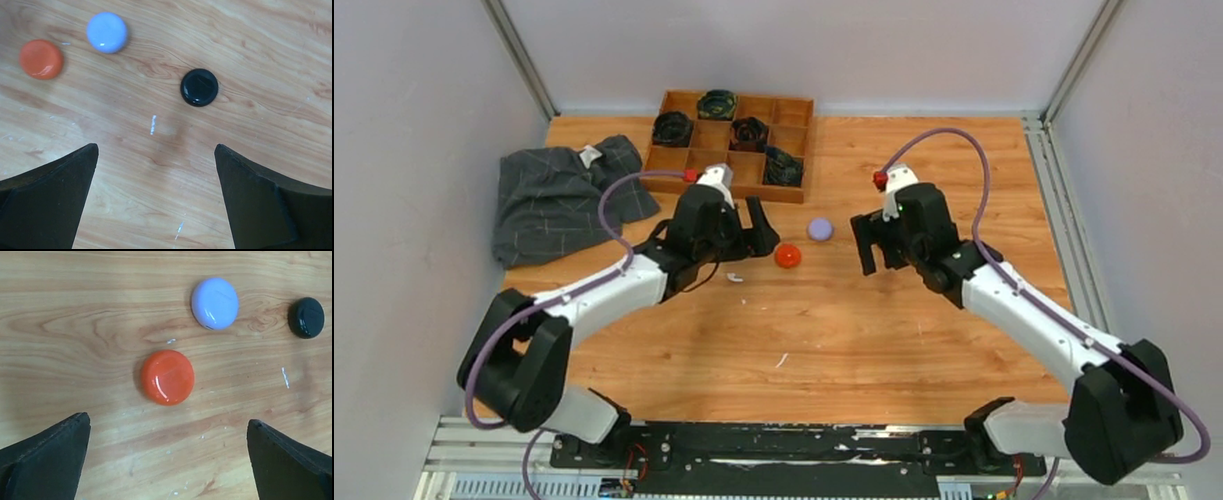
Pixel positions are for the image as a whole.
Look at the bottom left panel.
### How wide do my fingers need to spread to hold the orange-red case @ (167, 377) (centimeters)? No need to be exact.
Something like 5 cm.

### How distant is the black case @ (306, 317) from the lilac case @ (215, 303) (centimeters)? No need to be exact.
About 13 cm apart.

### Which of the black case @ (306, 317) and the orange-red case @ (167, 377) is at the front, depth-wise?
That would be the orange-red case.

